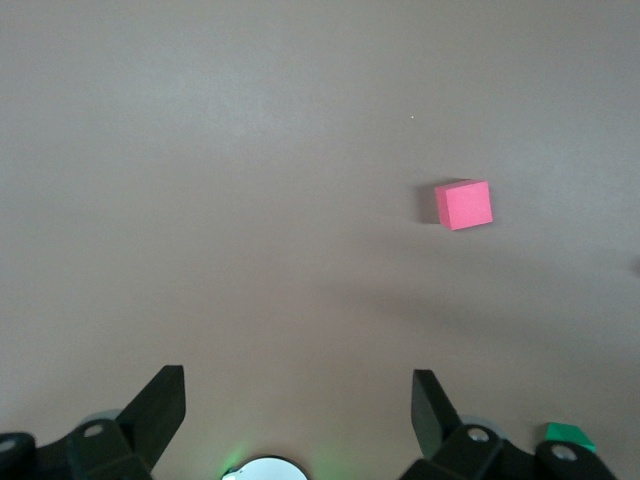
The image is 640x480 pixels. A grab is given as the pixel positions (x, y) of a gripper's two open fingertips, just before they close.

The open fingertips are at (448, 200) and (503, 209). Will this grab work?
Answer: No

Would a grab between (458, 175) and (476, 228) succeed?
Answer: Yes

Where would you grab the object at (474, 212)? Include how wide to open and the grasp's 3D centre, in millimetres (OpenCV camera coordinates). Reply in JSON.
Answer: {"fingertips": [[445, 230], [476, 176]], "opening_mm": 90, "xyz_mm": [205, -60, 576]}

